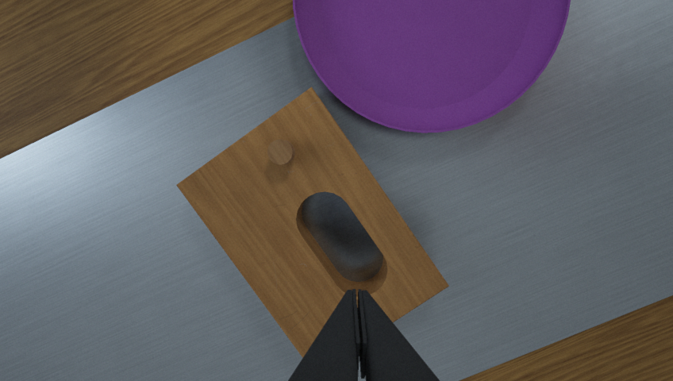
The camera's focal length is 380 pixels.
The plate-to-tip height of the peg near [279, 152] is 0.4 in.
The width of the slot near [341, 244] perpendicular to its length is 1.1 in.
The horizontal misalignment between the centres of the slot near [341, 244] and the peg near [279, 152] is 2.1 in.
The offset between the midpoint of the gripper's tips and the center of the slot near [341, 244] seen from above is 0.5 in.
